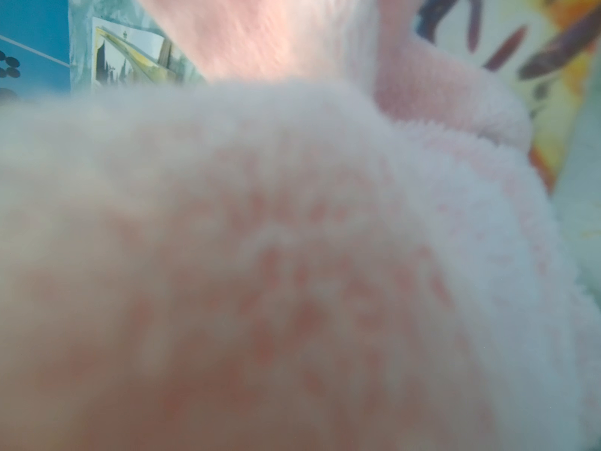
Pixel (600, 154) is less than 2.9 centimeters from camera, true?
no

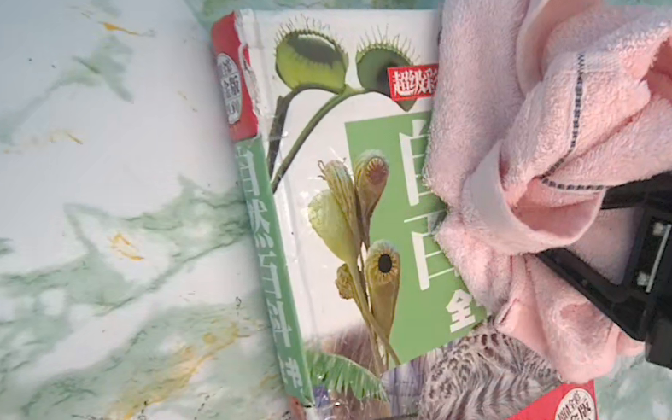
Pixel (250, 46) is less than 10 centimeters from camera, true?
no

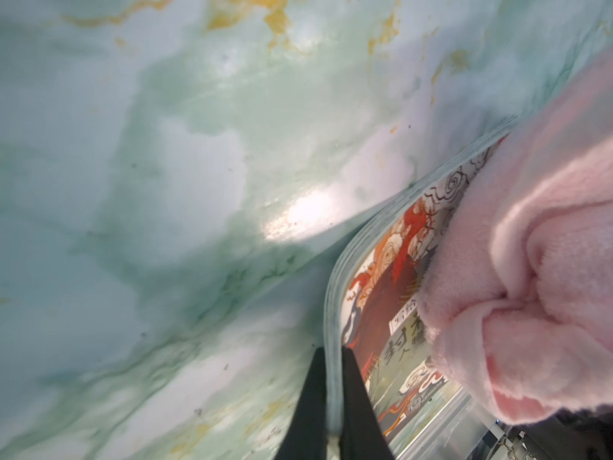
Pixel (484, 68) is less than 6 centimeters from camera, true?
no

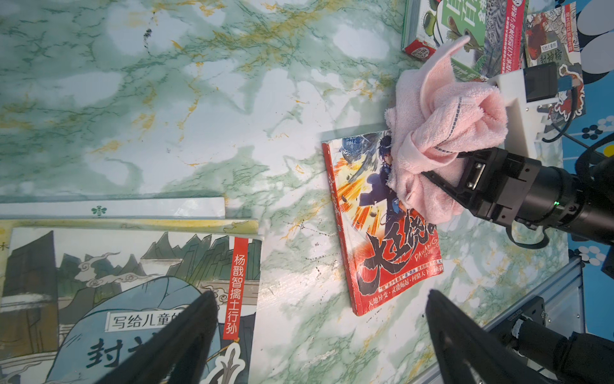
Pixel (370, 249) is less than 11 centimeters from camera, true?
no

